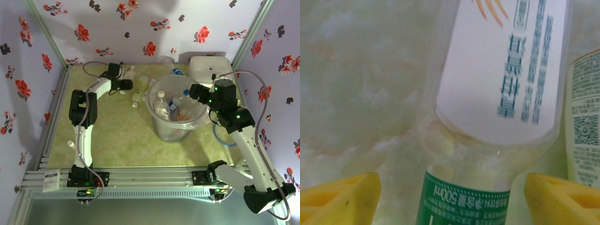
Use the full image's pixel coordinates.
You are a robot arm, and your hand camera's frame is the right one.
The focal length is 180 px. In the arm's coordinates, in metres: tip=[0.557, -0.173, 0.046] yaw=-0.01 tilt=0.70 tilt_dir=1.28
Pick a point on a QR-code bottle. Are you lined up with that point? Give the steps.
QR-code bottle: pixel (586, 127)
Going straight down, the gripper lands at: (452, 170)
Error right in the image ≈ 0.077 m
Error up in the image ≈ 0.024 m
Image right, in the arm's axes = (cos(yaw), sin(yaw)) = (cos(-0.01), sin(-0.01)) = (1.000, -0.010)
Image up, in the arm's axes = (-sin(yaw), cos(yaw)) = (0.010, 1.000)
Move = error right × image right + error up × image up = 0.077 × (1.000, -0.010) + 0.024 × (0.010, 1.000) = (0.077, 0.023) m
Target = tip + move = (0.557, -0.173) + (0.077, 0.023) = (0.634, -0.150) m
Length of the move = √(0.077² + 0.023²) = 0.080 m
Lined up (within 0.02 m)? 0.080 ≥ 0.02, so no
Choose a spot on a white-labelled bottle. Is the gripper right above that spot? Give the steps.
White-labelled bottle: pixel (501, 80)
Going straight down, the gripper lands at: (452, 170)
Error right in the image ≈ 0.008 m
Error up in the image ≈ 0.036 m
Image right, in the arm's axes = (cos(yaw), sin(yaw)) = (cos(-0.01), sin(-0.01)) = (1.000, -0.010)
Image up, in the arm's axes = (-sin(yaw), cos(yaw)) = (0.010, 1.000)
Move = error right × image right + error up × image up = 0.008 × (1.000, -0.010) + 0.036 × (0.010, 1.000) = (0.008, 0.036) m
Target = tip + move = (0.557, -0.173) + (0.008, 0.036) = (0.565, -0.137) m
Length of the move = √(0.008² + 0.036²) = 0.037 m
Lined up (within 0.02 m)? 0.037 ≥ 0.02, so no
